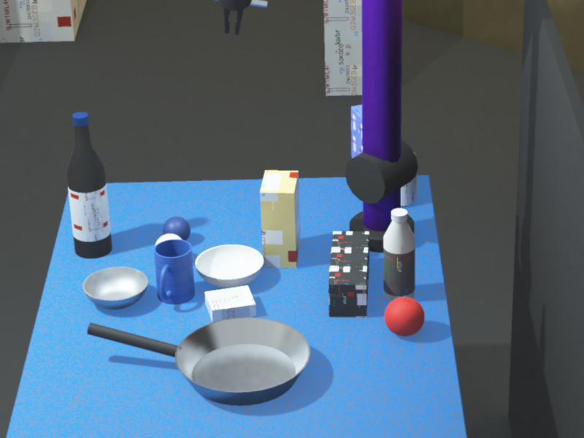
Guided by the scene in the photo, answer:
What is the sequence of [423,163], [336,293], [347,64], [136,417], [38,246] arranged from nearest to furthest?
1. [136,417]
2. [336,293]
3. [38,246]
4. [423,163]
5. [347,64]

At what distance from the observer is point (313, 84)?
5.67 metres

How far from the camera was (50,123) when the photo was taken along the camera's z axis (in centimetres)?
545.8

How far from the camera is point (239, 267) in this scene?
333.0 centimetres

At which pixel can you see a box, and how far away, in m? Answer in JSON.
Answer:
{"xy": [280, 219], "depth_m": 3.279}

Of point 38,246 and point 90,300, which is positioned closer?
point 90,300

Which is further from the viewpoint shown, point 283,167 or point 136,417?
point 283,167

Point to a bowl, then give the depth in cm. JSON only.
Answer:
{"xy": [115, 287], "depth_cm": 327.3}

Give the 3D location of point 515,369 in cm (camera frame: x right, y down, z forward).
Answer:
(50.4, 34.0, 380.1)

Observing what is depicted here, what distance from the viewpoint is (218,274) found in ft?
10.87

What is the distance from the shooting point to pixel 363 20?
3.18 meters

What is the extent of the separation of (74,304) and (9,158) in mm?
2096

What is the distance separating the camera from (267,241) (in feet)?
10.85

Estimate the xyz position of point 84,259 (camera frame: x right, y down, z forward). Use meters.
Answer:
(-0.417, 0.081, 3.386)

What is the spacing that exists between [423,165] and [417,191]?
60.48 inches

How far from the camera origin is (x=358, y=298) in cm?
314.5

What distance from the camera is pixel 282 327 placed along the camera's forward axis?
10.073 feet

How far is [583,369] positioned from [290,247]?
728 millimetres

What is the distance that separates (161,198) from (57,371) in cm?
66.2
